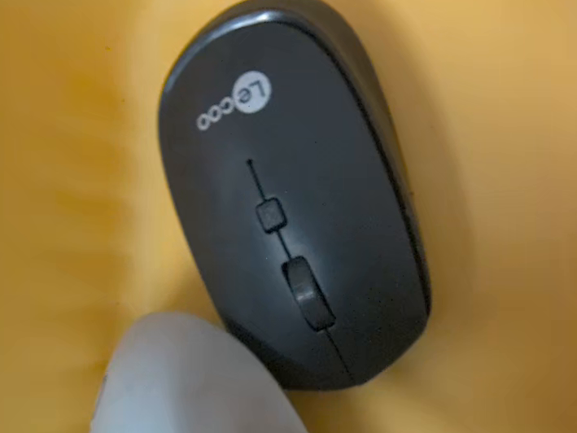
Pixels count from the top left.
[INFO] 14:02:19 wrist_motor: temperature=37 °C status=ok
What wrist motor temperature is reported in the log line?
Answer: 37 °C
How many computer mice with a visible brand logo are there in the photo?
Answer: One
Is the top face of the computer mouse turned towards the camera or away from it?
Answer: Towards the camera
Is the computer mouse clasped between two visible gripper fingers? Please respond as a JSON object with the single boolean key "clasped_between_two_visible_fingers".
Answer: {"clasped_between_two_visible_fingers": false}
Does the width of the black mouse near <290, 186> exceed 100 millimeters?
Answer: No.
